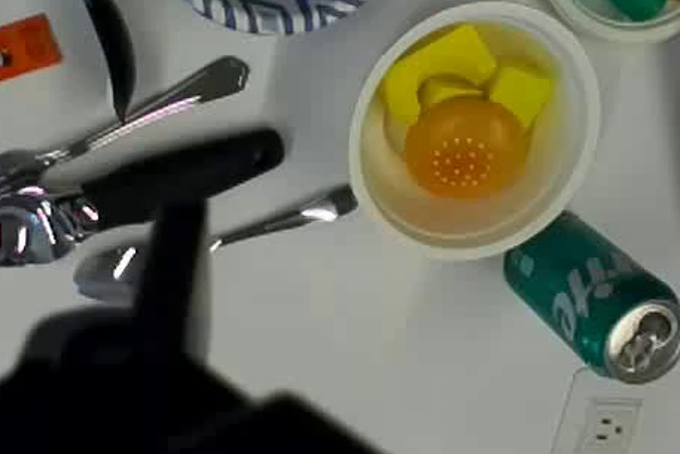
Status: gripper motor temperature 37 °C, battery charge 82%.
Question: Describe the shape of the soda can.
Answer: It is a cylinder.

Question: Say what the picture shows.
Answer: A light tabletop holds a white bowl with yellow pieces and a rounded orange object in it, a green soda can on its side, and several shiny metal utensils, with a dark blurry shape in the foreground.

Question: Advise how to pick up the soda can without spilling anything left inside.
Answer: Grip its sides gently and keep the opening upright.

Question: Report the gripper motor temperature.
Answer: 37 °C

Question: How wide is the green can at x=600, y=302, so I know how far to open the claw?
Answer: 6.4 cm.

